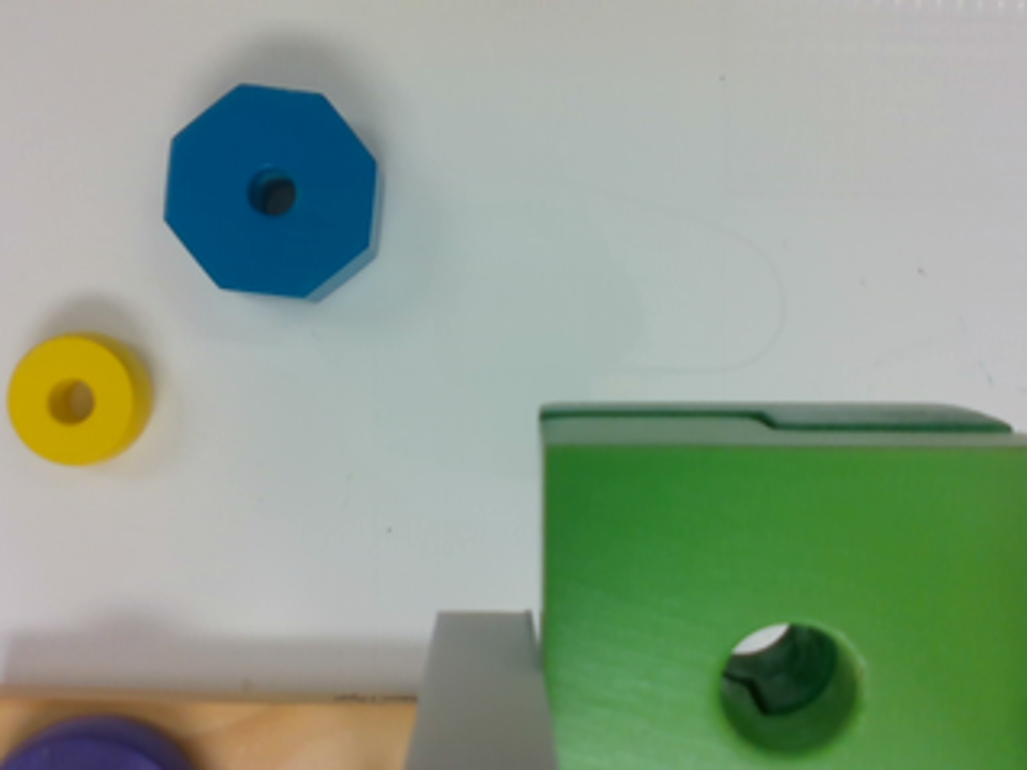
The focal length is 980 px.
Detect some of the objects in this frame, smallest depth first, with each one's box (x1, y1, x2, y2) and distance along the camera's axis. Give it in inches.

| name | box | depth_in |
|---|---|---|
| wooden board | [0, 690, 417, 770] | 13.7 |
| blue octagonal block | [164, 87, 379, 302] | 14.1 |
| yellow round block | [10, 334, 151, 465] | 14.3 |

